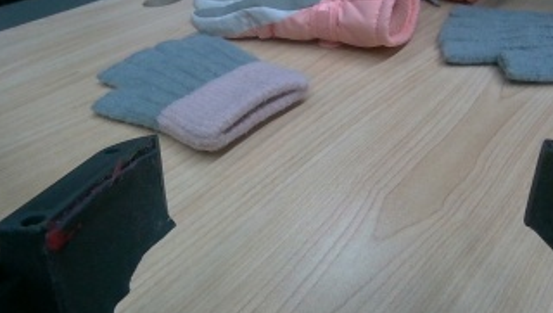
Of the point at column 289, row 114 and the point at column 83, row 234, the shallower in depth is the point at column 83, row 234.
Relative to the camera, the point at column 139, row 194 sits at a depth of 8.6 centimetres.
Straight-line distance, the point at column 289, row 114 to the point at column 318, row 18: 9.1 centimetres.
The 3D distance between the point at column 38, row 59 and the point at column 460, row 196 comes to 36.8 centimetres.
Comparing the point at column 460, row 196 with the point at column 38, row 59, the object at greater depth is the point at column 38, row 59.
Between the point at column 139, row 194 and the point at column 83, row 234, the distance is 1.8 centimetres.
